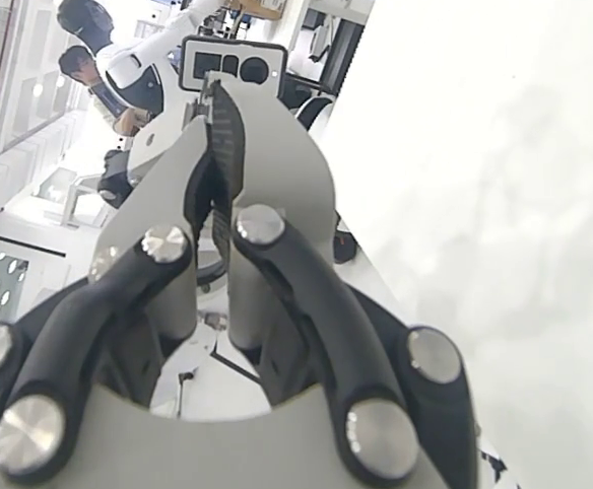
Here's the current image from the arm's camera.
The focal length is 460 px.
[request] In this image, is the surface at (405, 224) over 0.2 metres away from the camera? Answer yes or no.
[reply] Yes
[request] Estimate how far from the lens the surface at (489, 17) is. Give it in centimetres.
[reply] About 33.1 centimetres
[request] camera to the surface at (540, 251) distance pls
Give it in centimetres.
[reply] About 27.8 centimetres
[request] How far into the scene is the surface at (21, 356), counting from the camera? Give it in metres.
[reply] About 0.074 metres
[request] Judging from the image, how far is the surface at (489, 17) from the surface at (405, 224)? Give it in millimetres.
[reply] About 185 millimetres
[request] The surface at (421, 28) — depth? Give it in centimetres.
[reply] About 42.9 centimetres
